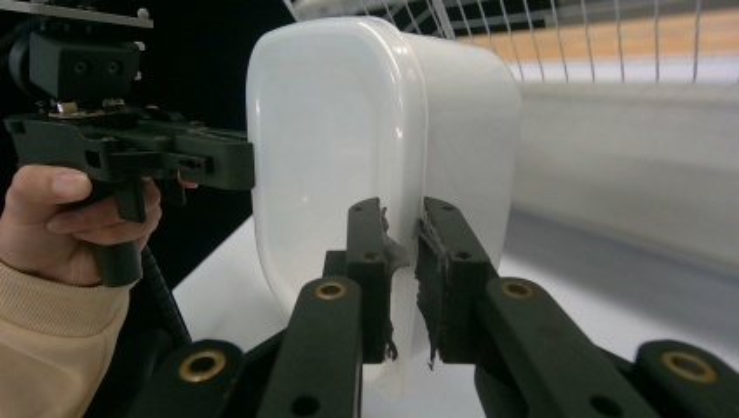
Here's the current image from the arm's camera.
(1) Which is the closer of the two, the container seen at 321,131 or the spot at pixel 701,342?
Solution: I'd say the container seen at 321,131.
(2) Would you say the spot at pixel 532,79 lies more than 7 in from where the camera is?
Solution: Yes.
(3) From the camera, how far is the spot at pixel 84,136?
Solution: It's 7.3 in away.
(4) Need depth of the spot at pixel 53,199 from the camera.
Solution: Close to 7.8 in.
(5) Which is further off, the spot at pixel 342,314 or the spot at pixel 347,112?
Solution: The spot at pixel 347,112 sits farther back.
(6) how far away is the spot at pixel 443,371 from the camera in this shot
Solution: The camera is 10.3 in from the spot at pixel 443,371.
